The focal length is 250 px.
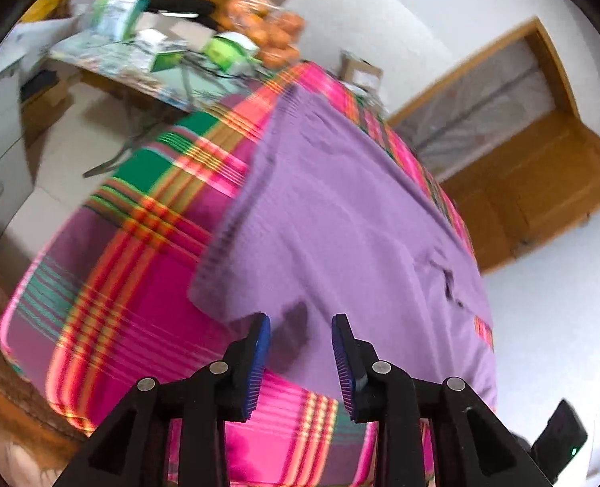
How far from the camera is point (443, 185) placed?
5.764 feet

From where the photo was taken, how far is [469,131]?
1.427 metres

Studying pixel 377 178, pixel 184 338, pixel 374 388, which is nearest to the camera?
pixel 374 388

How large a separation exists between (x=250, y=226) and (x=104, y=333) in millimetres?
108

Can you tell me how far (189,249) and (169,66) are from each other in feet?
1.568

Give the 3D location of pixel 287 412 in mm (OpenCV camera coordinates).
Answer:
(-8, 101, 123)

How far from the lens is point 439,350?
0.234 metres

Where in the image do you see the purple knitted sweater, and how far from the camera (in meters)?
(344,229), 0.212 meters

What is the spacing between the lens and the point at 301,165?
21.7 cm

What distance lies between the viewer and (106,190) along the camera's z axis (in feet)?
0.374

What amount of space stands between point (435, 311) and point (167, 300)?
11.07 inches

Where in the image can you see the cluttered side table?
(127,54)

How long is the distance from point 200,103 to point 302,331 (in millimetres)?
431

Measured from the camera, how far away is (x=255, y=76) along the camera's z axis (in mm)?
544

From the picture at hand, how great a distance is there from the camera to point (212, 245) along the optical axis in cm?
14.1

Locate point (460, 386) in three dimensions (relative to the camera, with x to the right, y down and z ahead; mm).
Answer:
(54, 47, 59)

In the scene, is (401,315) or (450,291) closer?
(401,315)

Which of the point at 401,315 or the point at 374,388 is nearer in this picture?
the point at 374,388

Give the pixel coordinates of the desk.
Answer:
(144, 262)

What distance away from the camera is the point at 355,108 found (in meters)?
0.490
